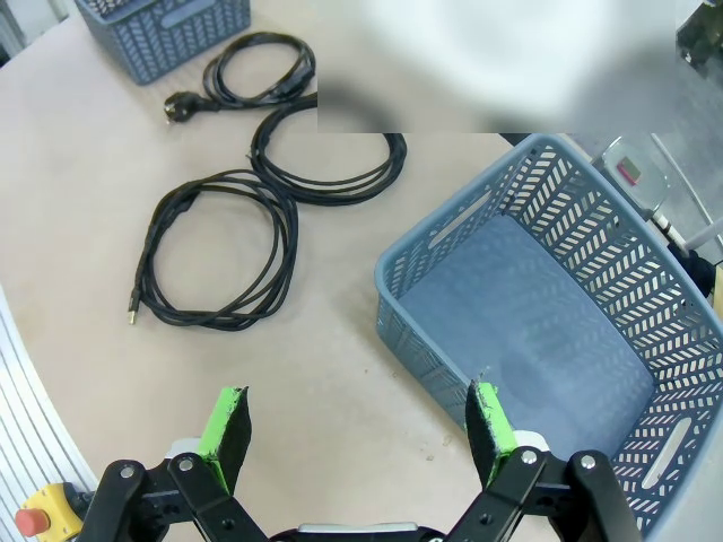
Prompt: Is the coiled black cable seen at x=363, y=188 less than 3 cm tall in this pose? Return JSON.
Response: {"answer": true}

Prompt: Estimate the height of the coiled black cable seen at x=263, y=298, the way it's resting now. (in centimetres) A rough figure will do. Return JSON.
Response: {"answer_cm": 2}

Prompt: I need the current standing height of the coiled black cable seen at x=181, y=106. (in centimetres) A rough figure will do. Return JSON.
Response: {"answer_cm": 3}

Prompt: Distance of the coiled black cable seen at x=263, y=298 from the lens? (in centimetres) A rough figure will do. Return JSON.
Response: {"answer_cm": 38}

